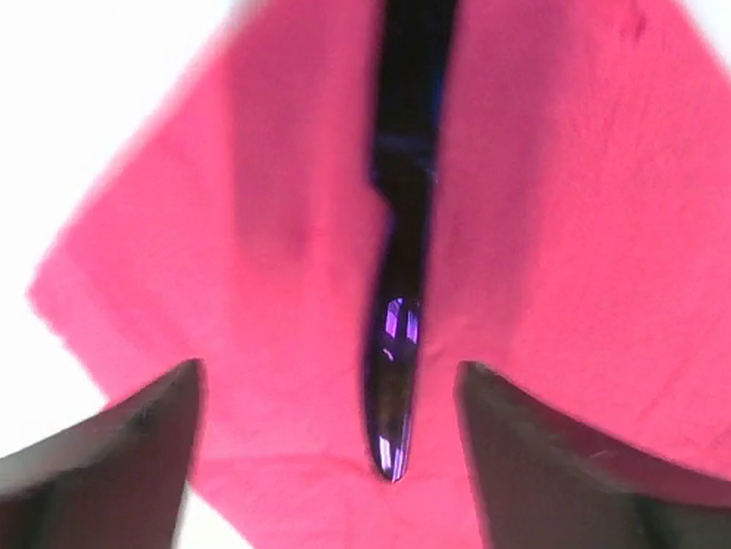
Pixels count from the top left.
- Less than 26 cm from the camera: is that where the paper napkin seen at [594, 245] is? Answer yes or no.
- yes
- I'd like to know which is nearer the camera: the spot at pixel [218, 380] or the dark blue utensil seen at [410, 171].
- the dark blue utensil seen at [410, 171]
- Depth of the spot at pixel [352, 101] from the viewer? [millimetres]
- 150 mm
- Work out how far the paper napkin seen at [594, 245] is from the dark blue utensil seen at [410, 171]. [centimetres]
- 5.2 cm
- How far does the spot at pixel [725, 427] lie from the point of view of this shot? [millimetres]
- 167 mm
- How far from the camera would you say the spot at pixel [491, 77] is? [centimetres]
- 14.4 cm
